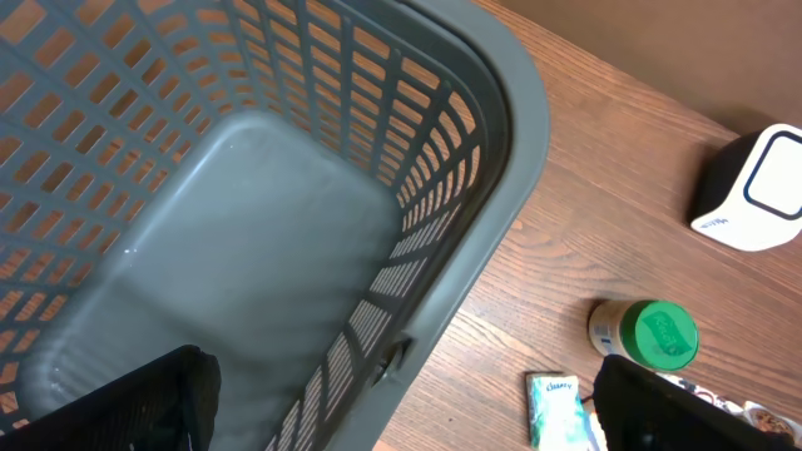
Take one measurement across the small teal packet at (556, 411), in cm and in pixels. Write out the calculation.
Physical size ≈ 5.3 cm
Edge pixels: (530, 414), (582, 410)
Size in the image = √((582 - 530)² + (414 - 410)²) = 52 px
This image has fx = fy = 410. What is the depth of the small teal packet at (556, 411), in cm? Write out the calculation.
Depth = focal length · physical size / size in the image = 410 · 5.3 / 52 = 41.8 cm
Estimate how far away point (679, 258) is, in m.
0.49
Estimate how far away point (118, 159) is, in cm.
33.3
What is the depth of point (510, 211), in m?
0.18
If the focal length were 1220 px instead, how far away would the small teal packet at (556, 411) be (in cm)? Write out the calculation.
Depth = focal length · physical size / size in the image = 1220 · 5.3 / 52 = 124.3 cm
